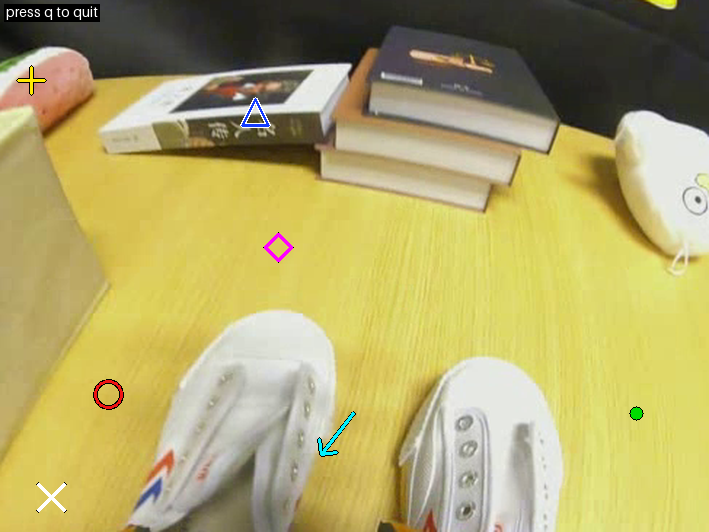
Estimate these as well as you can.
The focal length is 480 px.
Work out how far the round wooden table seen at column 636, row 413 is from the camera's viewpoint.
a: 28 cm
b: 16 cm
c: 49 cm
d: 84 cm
a: 28 cm
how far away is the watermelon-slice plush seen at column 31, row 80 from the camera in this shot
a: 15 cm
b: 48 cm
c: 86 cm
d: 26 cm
b: 48 cm
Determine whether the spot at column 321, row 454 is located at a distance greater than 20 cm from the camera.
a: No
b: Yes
b: Yes
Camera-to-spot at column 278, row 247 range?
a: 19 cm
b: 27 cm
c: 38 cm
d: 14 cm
c: 38 cm
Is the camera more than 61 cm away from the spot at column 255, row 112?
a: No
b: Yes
a: No
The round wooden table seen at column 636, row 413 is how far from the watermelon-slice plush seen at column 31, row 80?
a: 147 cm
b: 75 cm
b: 75 cm
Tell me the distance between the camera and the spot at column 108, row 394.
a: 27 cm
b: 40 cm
a: 27 cm
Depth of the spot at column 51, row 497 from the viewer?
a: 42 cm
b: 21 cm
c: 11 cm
b: 21 cm
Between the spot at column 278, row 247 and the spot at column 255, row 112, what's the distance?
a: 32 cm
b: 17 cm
b: 17 cm
